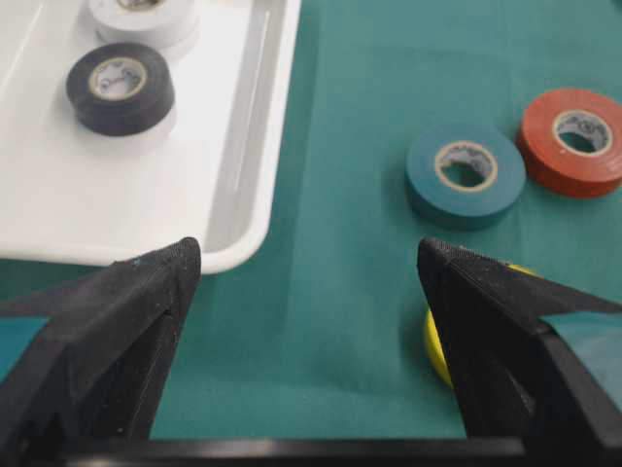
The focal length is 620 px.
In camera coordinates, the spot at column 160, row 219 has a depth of 37.2 cm.
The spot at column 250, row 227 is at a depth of 32.3 cm.
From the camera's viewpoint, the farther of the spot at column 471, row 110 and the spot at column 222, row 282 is the spot at column 471, row 110.
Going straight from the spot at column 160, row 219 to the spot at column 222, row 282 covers 5.8 cm.
